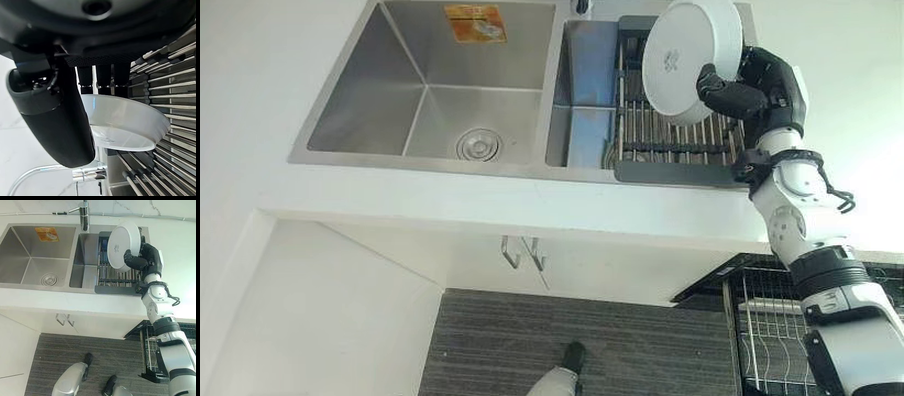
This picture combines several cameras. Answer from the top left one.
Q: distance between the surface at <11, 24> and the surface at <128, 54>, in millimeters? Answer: 59 mm
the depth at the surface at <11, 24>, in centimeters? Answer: 4 cm
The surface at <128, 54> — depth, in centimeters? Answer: 8 cm
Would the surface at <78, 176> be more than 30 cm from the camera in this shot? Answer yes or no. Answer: yes
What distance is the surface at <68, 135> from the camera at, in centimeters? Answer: 7 cm
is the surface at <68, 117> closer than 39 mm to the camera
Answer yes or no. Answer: no
